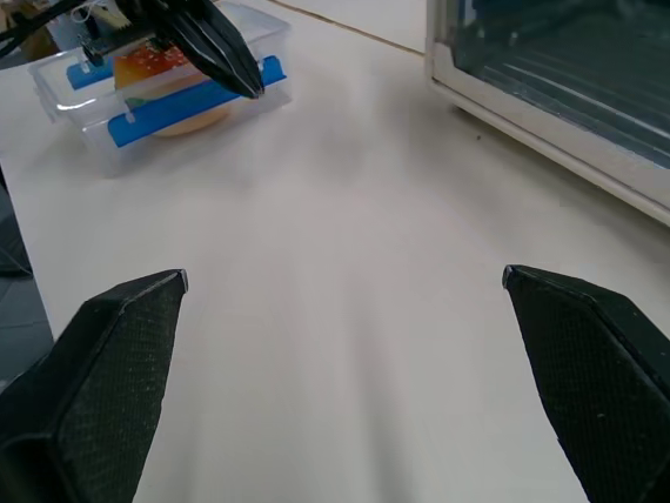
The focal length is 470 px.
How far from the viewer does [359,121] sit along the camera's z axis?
1.237 ft

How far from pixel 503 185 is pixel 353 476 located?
0.653ft

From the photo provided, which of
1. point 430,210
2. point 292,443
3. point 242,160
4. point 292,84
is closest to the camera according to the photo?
point 292,443

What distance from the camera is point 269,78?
0.378 meters

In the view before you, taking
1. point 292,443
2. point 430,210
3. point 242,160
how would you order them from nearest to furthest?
point 292,443 < point 430,210 < point 242,160

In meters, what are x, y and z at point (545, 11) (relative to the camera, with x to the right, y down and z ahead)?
(0.161, -0.184, 0.352)

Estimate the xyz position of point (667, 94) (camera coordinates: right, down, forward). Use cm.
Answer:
(21.0, -10.0, 29.3)

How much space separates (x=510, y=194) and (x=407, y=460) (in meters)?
0.176

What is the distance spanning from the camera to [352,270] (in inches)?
10.20

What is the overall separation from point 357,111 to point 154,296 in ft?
1.102

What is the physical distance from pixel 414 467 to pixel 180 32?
278 millimetres

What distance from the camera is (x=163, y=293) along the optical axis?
0.291 feet

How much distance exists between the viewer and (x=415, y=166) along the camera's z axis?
323 mm

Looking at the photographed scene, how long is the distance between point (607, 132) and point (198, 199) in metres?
0.264

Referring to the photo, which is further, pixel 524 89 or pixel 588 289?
pixel 524 89

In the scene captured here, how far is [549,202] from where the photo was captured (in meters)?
0.278

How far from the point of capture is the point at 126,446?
7.1cm

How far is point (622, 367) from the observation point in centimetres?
6.6

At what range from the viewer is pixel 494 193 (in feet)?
0.954

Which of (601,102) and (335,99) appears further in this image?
(335,99)

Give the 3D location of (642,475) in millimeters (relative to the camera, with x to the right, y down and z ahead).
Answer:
(41, 30, 62)

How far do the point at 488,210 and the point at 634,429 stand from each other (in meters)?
0.227

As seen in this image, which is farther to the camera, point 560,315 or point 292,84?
point 292,84
